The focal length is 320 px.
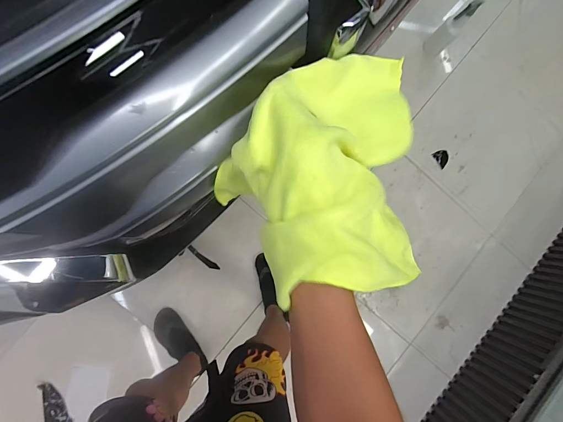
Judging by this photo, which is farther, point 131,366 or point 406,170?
point 406,170

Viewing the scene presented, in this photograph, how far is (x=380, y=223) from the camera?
354mm

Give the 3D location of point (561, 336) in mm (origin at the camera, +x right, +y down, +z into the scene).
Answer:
(975, 437, 1100)

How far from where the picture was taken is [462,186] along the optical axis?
1.370 m

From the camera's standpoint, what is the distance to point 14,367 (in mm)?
1140

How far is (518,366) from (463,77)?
1.133 meters

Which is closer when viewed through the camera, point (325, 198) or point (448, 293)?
point (325, 198)

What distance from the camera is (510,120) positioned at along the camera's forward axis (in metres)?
1.372

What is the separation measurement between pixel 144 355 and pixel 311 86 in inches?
46.78

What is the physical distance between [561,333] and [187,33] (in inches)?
57.77

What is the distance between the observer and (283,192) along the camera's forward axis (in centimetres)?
28.7

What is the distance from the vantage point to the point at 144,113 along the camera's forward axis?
0.298 m

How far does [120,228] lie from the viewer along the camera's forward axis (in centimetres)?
36.3

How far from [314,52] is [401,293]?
119.6 cm

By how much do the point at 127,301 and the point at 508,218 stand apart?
1.645m

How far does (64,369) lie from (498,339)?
66.77 inches

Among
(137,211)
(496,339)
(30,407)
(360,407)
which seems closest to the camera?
(360,407)

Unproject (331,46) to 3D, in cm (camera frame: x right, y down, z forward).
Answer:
(6.1, -20.0, 38.2)

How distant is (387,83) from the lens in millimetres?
430

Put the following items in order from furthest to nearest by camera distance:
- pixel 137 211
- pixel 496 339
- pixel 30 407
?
pixel 496 339, pixel 30 407, pixel 137 211

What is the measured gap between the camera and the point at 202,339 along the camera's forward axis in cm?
123.9

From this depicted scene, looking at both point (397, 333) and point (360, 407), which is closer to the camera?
point (360, 407)

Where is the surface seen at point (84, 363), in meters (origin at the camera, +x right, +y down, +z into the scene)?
(-0.734, 0.567, 1.177)
